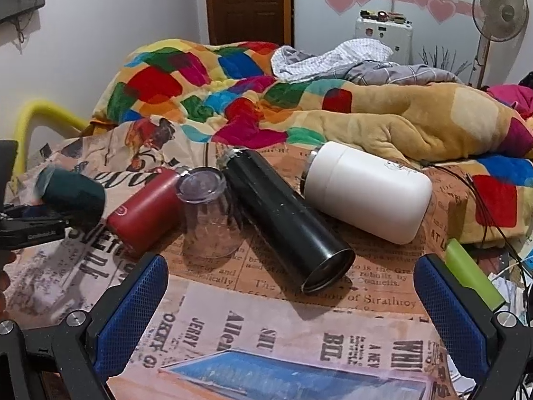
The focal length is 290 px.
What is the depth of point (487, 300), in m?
0.350
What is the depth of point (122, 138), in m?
0.651
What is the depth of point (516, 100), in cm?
93.3
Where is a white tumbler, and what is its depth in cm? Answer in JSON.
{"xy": [356, 187], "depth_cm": 29.5}
